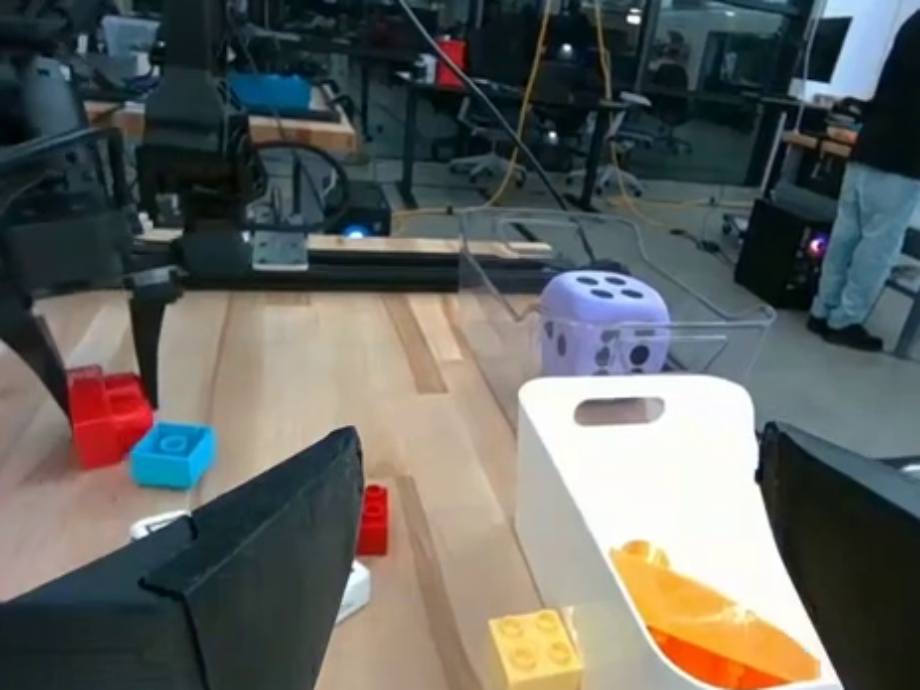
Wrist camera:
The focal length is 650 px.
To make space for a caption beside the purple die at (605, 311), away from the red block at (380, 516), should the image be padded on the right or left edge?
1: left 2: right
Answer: 2
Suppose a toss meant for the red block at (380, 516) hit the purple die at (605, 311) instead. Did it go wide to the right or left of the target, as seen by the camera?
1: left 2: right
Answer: 2
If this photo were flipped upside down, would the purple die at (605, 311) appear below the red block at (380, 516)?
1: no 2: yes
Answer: 2
